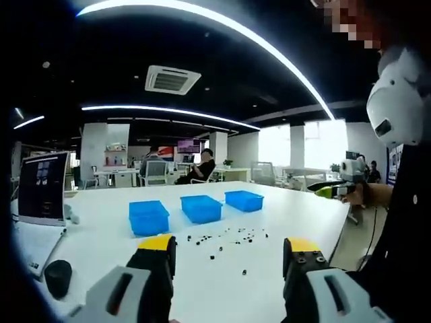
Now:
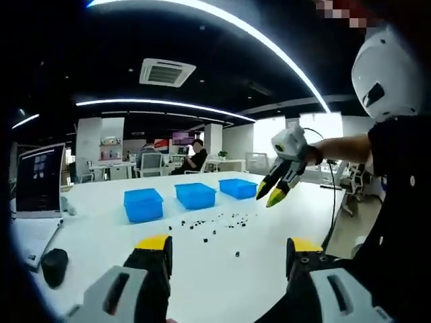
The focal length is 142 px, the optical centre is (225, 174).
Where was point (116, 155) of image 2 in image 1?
[121, 162]
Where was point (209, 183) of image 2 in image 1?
[215, 195]
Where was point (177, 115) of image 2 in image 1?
[182, 123]
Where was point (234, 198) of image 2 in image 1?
[240, 212]
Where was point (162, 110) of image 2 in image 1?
[168, 118]
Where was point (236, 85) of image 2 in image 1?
[241, 93]
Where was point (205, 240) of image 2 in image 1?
[212, 257]
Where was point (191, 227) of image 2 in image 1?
[197, 243]
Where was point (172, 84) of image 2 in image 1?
[178, 92]
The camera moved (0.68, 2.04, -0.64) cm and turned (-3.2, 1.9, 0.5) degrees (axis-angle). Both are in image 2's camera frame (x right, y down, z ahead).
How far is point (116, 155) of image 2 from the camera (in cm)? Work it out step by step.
In image 1: (121, 162)
Lens distortion: too large to triangulate
Depth by eye ≈ 295.0 cm
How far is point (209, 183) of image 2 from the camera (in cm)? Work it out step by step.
In image 1: (215, 195)
Lens distortion: small
Corrected for the turn = (215, 195) rotated by (3.2, -1.9, -0.5) degrees = (210, 187)
Disparity in y = 187 - 183 = 4 px, too small to triangulate
Depth by eye ≈ 88.7 cm
